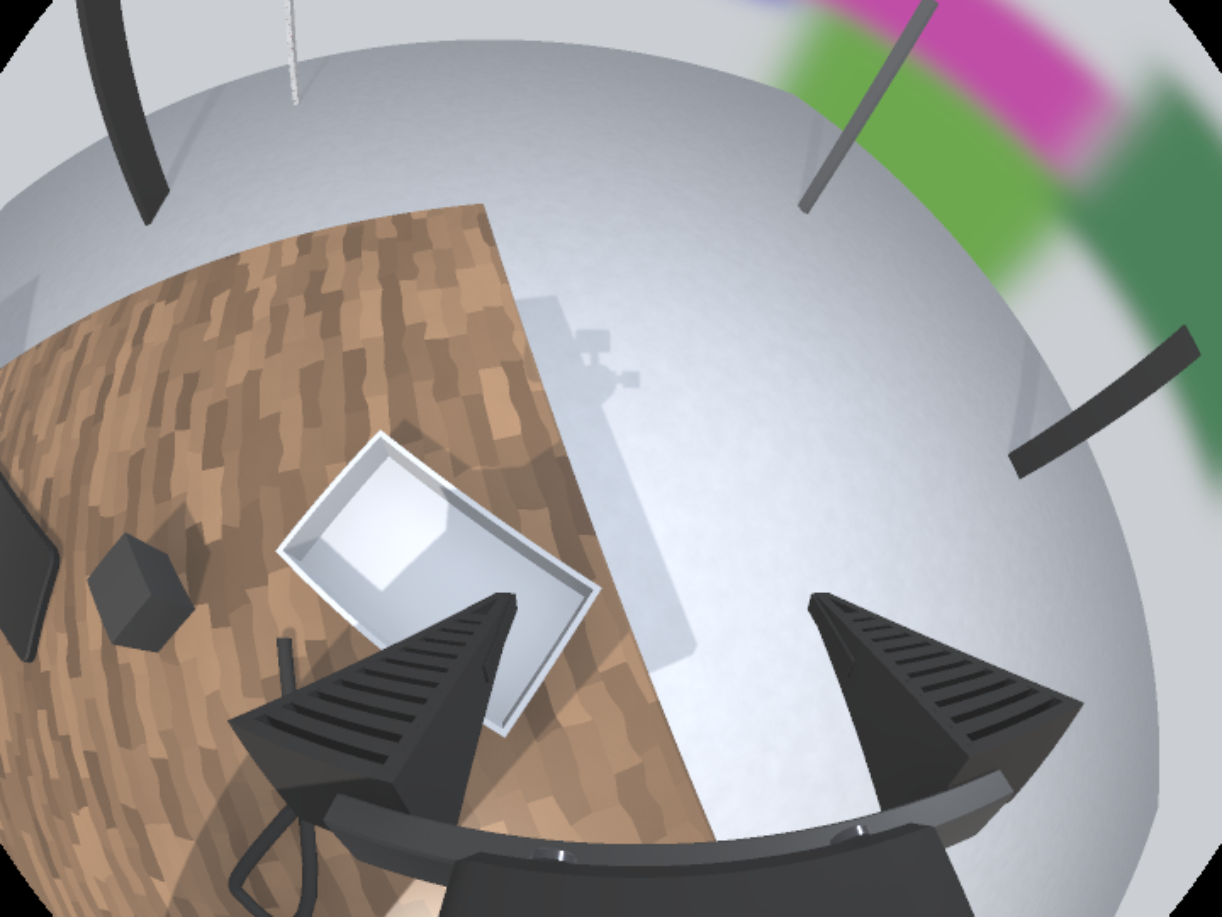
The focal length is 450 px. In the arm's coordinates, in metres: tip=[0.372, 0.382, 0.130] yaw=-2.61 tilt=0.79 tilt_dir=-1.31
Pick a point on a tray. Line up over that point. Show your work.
Tray: pixel (433, 568)
Spot straight below the gripper: (600, 631)
Gap right in the picture ≈ -0.067 m
Gap up in the picture ≈ 0.018 m
Picture right, in the arm's axes = (cos(yaw), sin(yaw)) = (cos(-2.61), sin(-2.61)) = (-0.862, -0.507)
Picture up, in the arm's axes = (-sin(yaw), cos(yaw)) = (0.507, -0.862)
Move = gap right * picture right + gap up * picture up = -0.067 * (-0.862, -0.507) + 0.018 * (0.507, -0.862) = (0.067, 0.018) m
New position = tip + move = (0.372, 0.382) + (0.067, 0.018) = (0.439, 0.400) m
Distance to move = sqrt(0.067^2 + 0.018^2) = 0.069 m
Lined up to begin with (within 0.02 m)? 0.069 >= 0.02, so no
